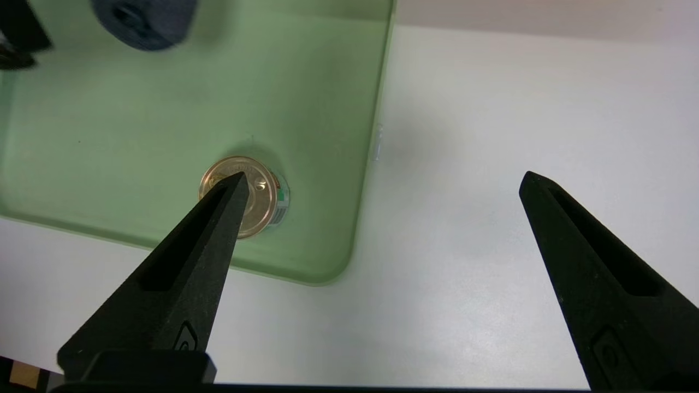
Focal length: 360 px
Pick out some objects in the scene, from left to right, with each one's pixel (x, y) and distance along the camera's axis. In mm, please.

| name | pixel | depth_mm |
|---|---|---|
| green tray | [106, 138] | 339 |
| metal tin can | [267, 204] | 272 |

